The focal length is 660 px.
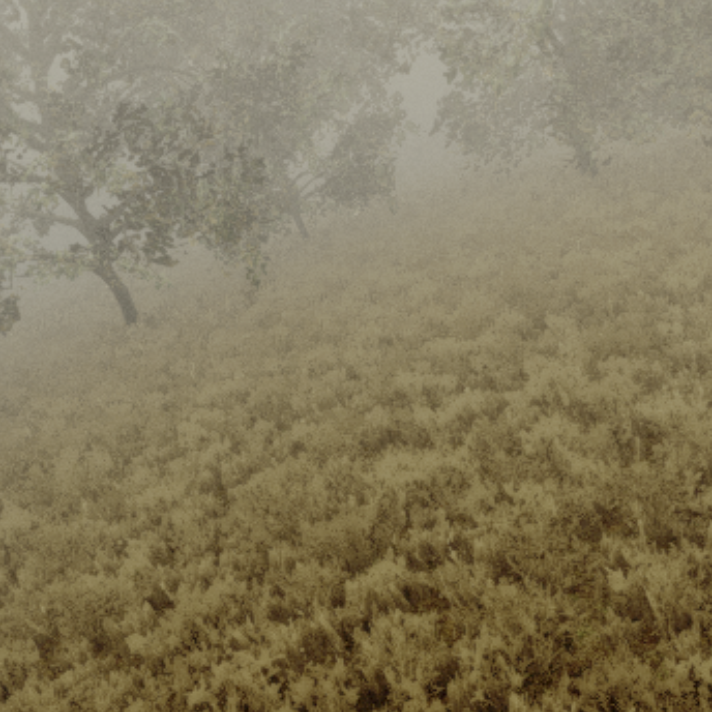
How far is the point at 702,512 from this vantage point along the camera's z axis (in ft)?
17.6

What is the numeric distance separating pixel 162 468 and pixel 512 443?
16.4 ft

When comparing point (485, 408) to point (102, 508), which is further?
point (102, 508)

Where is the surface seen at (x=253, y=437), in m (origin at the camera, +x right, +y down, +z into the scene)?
(-1.43, 1.10, 9.25)

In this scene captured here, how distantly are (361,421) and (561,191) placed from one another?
44.2 feet

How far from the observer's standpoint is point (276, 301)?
53.6 feet

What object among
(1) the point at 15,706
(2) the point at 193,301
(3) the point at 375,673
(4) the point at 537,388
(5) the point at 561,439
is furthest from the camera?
(2) the point at 193,301

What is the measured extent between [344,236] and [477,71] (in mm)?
8913

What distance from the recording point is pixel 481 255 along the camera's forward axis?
14474 mm

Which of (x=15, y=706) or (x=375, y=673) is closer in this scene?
(x=375, y=673)

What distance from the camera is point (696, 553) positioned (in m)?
4.97

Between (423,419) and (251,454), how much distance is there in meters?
2.19

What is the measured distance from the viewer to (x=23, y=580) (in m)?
7.36

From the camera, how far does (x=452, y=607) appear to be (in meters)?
5.29

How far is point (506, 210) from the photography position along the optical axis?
18.3 m

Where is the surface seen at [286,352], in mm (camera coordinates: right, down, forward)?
(-1413, -108, 13342)

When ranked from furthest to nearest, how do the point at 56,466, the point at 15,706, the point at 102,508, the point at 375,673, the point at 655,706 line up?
the point at 56,466 > the point at 102,508 > the point at 15,706 > the point at 375,673 > the point at 655,706

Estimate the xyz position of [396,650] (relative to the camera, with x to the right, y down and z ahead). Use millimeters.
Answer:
(263, 1972, 4698)

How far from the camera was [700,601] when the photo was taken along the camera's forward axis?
4.64 m

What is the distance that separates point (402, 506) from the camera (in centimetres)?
668

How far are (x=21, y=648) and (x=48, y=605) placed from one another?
1.62 ft

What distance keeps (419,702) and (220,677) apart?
4.85 feet
